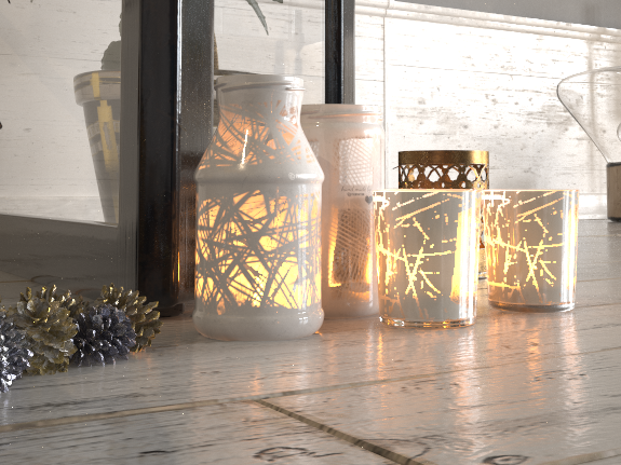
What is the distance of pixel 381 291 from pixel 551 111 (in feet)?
7.48

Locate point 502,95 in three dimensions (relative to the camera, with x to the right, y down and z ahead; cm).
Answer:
(56, -40, 274)

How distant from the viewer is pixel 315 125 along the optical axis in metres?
0.74

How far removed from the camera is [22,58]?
3.68ft

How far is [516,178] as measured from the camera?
2.78 metres

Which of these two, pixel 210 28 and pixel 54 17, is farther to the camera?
pixel 54 17

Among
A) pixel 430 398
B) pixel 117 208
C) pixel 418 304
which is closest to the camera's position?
pixel 430 398

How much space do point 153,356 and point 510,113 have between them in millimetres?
2314

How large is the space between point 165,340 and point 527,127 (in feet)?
7.53

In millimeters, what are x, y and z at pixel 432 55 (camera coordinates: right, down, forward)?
(338, -488, 2601)

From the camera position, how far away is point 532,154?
281 centimetres

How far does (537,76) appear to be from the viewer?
2806mm

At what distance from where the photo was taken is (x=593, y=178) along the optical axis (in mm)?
2938

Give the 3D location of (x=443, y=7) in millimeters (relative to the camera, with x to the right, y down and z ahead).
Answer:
(372, -630, 2617)

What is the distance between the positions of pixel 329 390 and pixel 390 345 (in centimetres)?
14

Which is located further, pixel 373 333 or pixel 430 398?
pixel 373 333

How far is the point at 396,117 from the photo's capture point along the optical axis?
8.36 ft

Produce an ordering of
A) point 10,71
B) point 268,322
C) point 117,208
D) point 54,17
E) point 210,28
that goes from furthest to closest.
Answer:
point 10,71 → point 54,17 → point 117,208 → point 210,28 → point 268,322

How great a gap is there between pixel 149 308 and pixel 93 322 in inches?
1.8

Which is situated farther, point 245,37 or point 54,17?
point 54,17

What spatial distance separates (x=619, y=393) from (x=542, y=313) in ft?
0.96

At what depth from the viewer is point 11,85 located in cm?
116

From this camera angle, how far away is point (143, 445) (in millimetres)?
390
